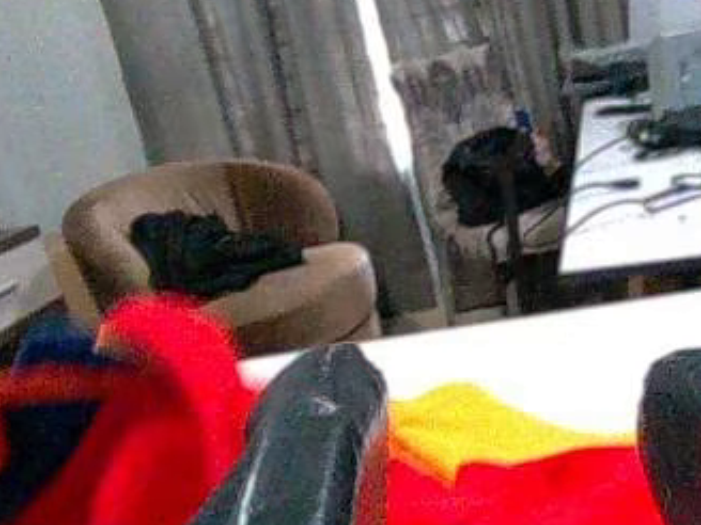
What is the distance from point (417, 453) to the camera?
58.7 centimetres

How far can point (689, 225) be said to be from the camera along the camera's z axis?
3.263ft

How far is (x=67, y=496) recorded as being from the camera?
0.30m

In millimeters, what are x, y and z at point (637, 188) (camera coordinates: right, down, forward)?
(412, -106, 1205)

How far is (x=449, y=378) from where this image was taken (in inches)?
28.69

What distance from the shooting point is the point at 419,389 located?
717mm

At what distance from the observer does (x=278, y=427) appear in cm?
7.6

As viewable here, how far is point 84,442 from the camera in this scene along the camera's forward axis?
0.963ft

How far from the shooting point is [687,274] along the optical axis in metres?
0.92

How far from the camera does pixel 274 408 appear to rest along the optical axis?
7.9 cm
